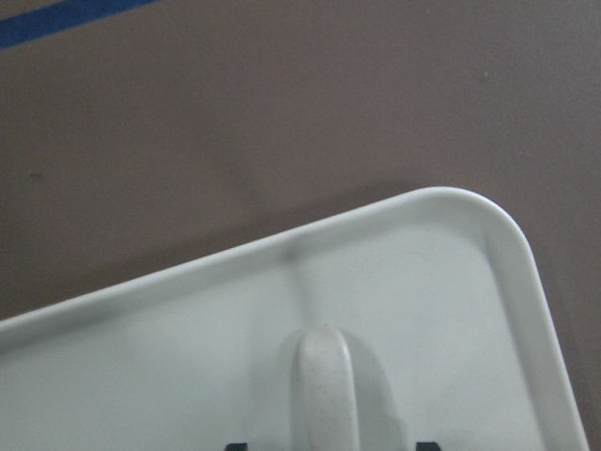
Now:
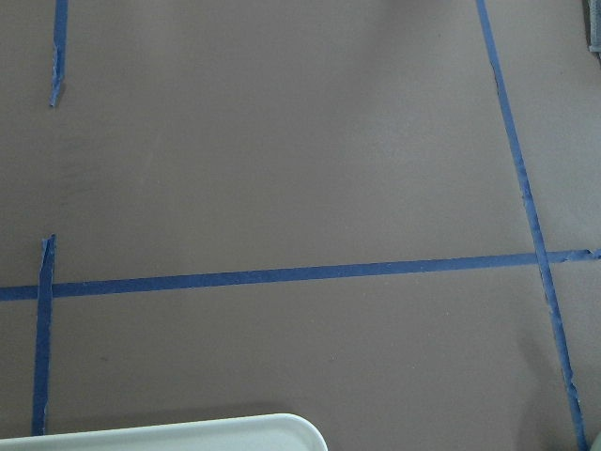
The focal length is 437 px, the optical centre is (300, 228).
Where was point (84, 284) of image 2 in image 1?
out of view
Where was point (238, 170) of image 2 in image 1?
out of view
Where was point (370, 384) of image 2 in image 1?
[570, 113]
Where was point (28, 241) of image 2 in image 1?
out of view
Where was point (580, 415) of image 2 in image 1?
out of view
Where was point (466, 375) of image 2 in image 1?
out of view
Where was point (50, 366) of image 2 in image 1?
out of view
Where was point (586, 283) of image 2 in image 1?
out of view
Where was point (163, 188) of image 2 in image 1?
out of view
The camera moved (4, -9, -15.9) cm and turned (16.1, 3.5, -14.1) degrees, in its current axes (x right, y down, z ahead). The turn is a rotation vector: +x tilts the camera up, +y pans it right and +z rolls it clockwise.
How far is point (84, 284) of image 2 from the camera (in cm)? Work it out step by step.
Match in image 1: out of view, so can't triangulate
Depth ≈ 31.7 cm
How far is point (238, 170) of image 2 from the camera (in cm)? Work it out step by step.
Match in image 1: out of view, so can't triangulate
Depth ≈ 35.9 cm
